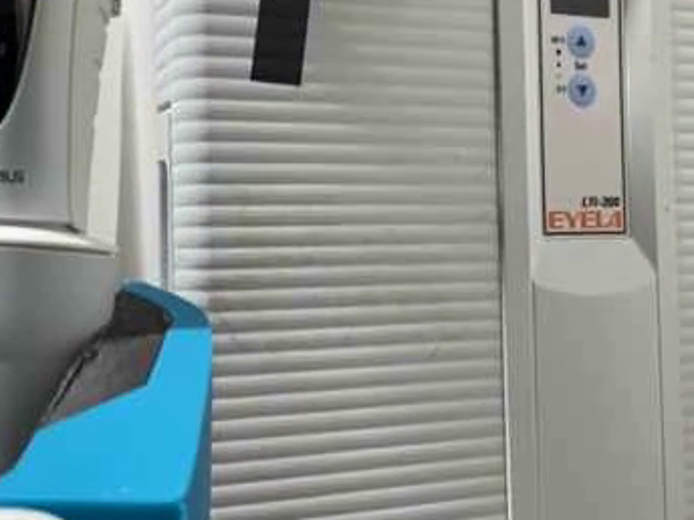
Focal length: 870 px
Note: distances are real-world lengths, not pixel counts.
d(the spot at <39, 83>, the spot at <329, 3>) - 22.4 cm.
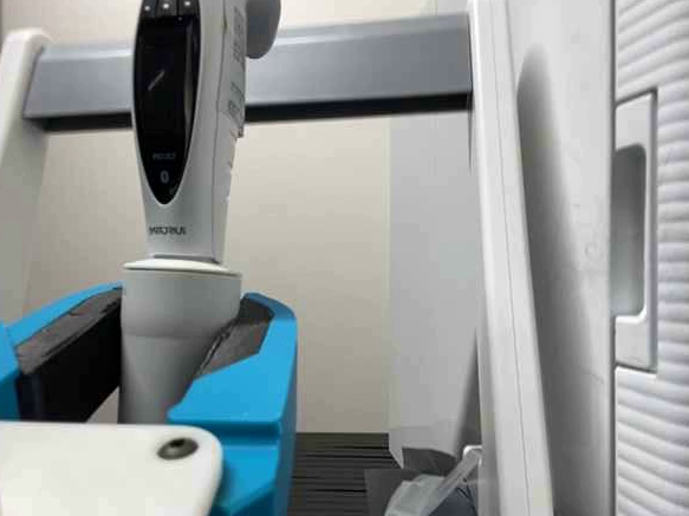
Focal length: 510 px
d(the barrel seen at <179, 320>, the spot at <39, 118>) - 25.8 cm.
